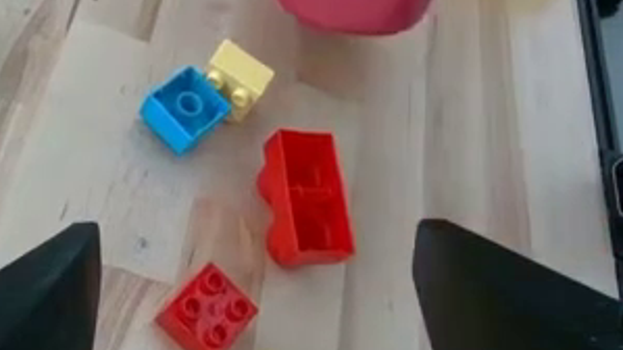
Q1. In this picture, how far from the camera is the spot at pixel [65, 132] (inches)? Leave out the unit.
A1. 12.5

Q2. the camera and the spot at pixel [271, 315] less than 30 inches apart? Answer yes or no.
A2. Yes.

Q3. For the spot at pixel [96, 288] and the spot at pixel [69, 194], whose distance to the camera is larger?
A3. spot at pixel [69, 194]

